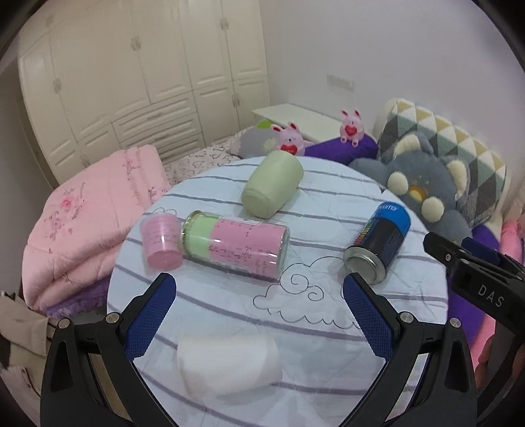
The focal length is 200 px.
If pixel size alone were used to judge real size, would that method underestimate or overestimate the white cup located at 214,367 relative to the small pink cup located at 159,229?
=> overestimate
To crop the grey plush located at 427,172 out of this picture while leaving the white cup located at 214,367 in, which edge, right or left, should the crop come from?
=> right
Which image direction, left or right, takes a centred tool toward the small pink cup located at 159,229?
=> left
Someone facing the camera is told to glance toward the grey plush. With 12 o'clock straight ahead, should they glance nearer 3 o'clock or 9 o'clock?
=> 9 o'clock
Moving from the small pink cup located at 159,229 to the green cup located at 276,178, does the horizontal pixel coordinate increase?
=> yes
